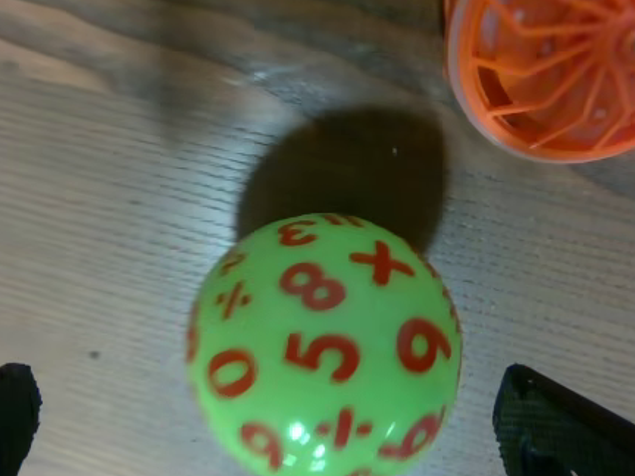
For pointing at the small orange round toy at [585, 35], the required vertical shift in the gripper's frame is up.
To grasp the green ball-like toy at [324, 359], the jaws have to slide right.
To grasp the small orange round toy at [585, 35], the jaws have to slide right.
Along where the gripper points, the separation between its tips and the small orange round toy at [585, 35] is 0.021 m.
